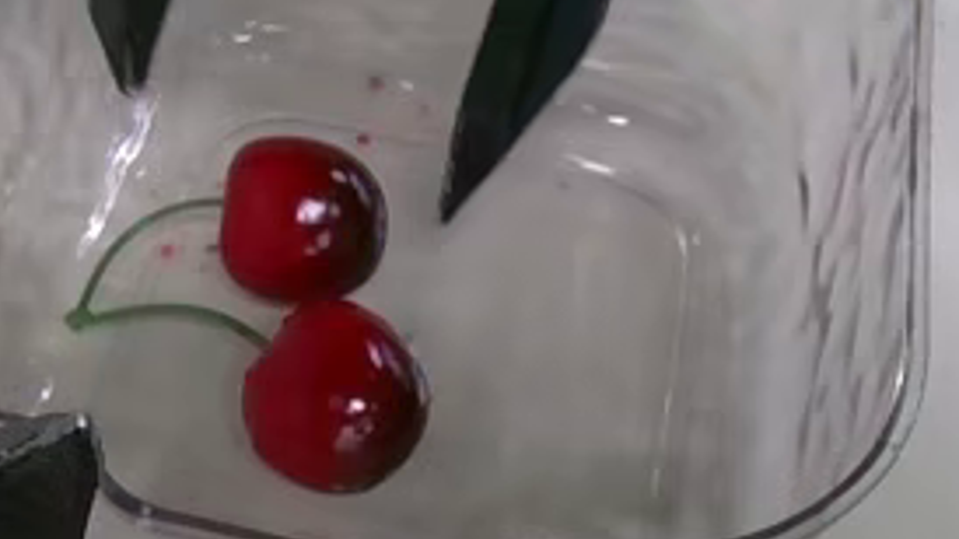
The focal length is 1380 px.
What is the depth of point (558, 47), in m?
0.223
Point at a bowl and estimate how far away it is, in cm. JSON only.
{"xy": [663, 323], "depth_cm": 26.8}
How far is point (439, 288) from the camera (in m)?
0.269
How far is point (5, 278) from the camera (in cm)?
25.5
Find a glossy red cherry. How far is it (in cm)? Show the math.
Pixel: (337, 390)
Endpoints: (284, 473), (390, 329)
Apparent size = √((390 − 284)² + (473 − 329)²) = 179 px
Actual size ≈ 3.0 cm
Depth = focal length × actual size / apparent size = 1380 × 3.0 / 179 = 23.1 cm
